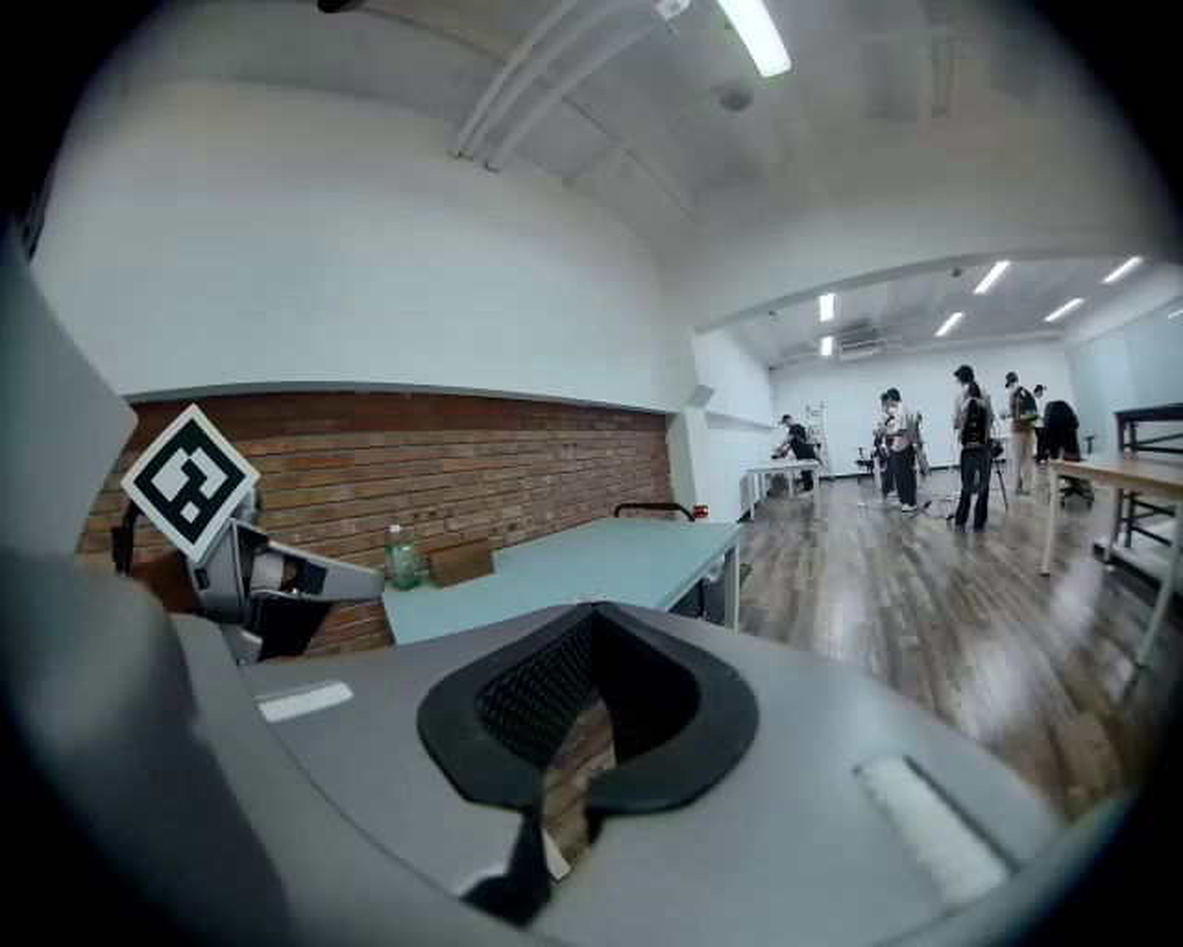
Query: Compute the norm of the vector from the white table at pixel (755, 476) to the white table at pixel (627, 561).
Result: 415 cm
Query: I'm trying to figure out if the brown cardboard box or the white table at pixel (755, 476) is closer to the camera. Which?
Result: the brown cardboard box
